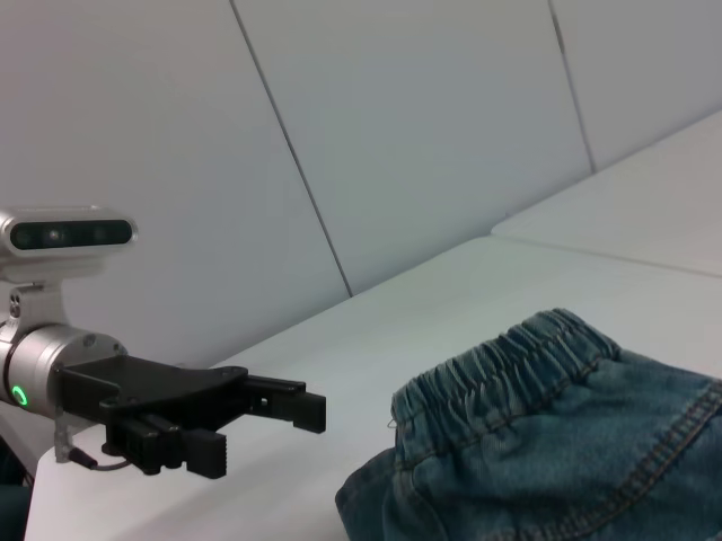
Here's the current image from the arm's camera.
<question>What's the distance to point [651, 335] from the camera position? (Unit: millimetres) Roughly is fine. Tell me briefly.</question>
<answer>Roughly 512 mm from the viewpoint.</answer>
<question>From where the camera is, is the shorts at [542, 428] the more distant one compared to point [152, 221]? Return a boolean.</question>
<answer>False</answer>
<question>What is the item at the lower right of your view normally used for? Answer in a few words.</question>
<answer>Being worn as clothing</answer>
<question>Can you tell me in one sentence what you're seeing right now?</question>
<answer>A robot arm with a black two-fingered gripper and a camera mounted on it reaches in from the left over a white table, where a blue denim garment with an elastic waistband lies in front of white wall panels.</answer>
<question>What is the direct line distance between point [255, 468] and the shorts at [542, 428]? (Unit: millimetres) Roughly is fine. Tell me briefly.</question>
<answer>Around 278 mm, point to point.</answer>
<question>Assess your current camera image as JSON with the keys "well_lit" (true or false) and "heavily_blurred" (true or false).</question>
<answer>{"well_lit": true, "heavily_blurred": false}</answer>
